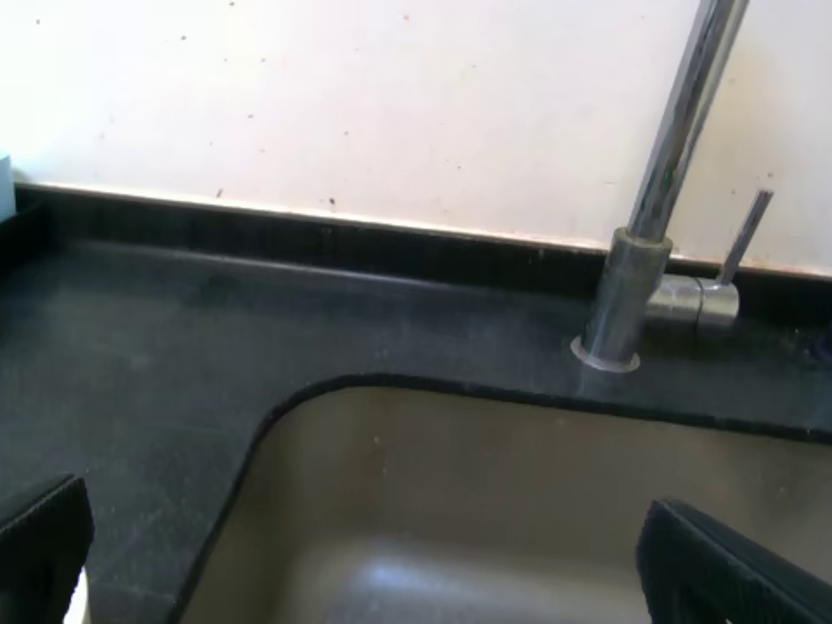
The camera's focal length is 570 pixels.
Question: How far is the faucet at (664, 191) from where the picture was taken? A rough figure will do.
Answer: Depth: 14 inches.

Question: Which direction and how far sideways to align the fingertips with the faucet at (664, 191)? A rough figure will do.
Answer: 7 inches to the right, approximately.

